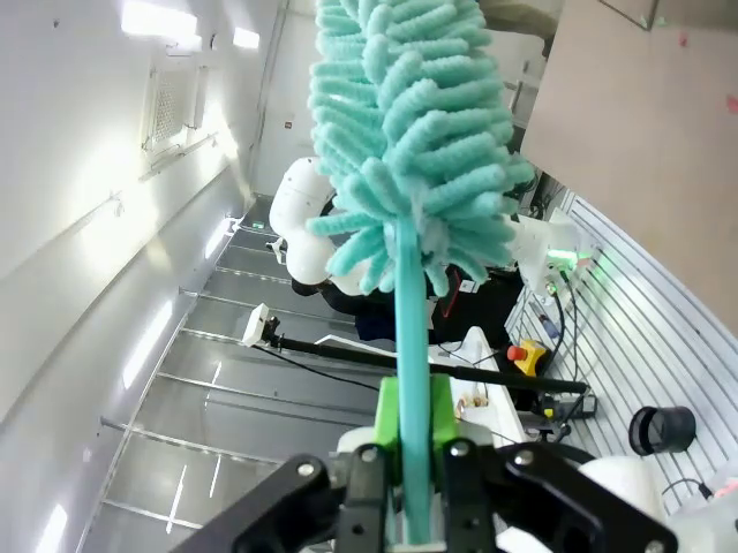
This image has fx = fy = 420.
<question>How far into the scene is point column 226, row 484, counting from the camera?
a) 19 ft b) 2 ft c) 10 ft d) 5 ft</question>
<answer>c) 10 ft</answer>
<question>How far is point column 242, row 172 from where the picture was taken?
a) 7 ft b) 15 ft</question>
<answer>b) 15 ft</answer>
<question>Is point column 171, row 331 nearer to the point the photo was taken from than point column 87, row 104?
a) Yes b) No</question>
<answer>b) No</answer>
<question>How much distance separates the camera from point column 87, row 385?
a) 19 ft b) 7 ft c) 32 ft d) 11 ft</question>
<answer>b) 7 ft</answer>
